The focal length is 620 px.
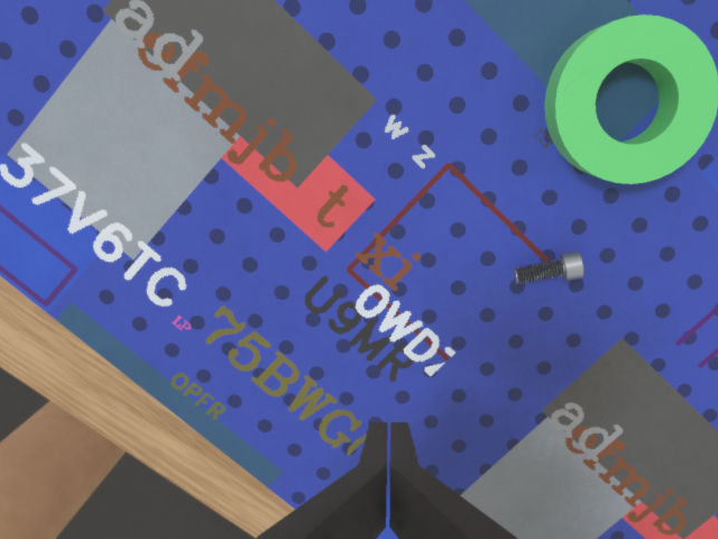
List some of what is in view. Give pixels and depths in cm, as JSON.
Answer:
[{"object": "bolt", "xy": [552, 268], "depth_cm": 26.0}]

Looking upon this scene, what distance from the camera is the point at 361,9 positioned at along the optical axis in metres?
0.249

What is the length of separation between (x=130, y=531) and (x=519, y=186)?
4.462 feet

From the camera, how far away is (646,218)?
0.856 ft

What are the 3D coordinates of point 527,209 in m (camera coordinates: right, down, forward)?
(0.073, -0.026, 0.264)

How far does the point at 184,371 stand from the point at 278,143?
0.115 meters

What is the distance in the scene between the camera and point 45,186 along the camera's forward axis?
10.89 inches

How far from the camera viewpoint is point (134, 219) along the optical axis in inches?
10.93

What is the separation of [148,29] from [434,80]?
117 millimetres

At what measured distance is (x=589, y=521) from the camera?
0.301m

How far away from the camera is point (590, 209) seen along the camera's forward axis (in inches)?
10.31

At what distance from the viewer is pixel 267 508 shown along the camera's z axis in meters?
0.311

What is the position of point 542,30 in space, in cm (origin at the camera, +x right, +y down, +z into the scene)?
(7.4, -9.6, 24.5)

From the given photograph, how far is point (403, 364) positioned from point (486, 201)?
8.4 cm

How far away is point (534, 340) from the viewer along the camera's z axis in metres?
0.279
